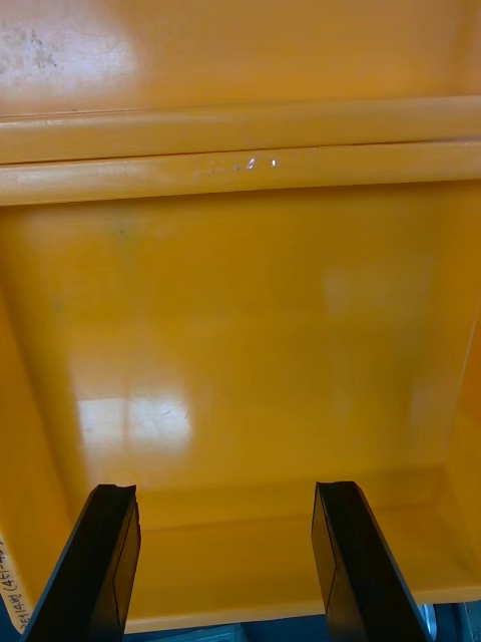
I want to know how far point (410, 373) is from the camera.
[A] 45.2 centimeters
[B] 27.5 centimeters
B
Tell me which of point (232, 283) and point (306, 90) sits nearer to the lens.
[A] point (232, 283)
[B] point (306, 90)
B
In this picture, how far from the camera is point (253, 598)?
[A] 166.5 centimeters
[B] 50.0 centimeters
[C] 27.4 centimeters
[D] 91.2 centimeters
C
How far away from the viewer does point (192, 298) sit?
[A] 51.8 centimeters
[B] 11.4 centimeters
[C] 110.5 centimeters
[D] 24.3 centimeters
D
